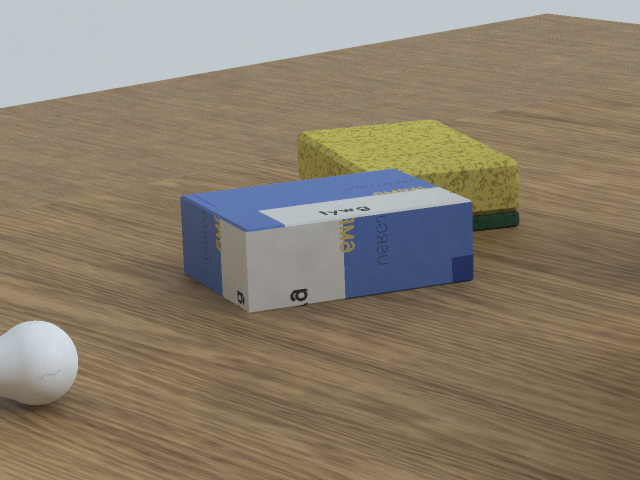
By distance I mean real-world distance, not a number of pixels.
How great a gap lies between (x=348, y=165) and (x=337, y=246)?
4.18 inches

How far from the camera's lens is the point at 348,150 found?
91.8 centimetres

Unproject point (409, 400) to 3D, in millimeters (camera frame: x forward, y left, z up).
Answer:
(689, -26, -47)

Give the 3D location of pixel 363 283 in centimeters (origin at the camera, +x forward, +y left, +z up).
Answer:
(80.2, -1.5, -1.5)

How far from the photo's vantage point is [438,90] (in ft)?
19.79

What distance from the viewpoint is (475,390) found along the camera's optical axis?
2.283ft

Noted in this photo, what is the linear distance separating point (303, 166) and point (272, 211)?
151 millimetres

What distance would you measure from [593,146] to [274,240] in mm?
293

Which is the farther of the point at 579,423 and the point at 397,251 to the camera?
the point at 397,251

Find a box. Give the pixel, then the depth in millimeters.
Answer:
[326,239], 793 millimeters

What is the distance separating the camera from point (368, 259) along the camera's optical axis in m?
0.80

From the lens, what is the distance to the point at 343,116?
5.73m

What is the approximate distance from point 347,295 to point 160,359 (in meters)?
0.09

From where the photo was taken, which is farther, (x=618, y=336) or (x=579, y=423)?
(x=618, y=336)

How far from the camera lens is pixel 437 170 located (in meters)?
0.88

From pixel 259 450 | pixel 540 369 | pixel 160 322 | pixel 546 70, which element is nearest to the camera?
pixel 259 450

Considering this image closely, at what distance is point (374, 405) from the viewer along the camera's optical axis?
68.5 cm

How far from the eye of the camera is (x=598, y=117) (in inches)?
43.53
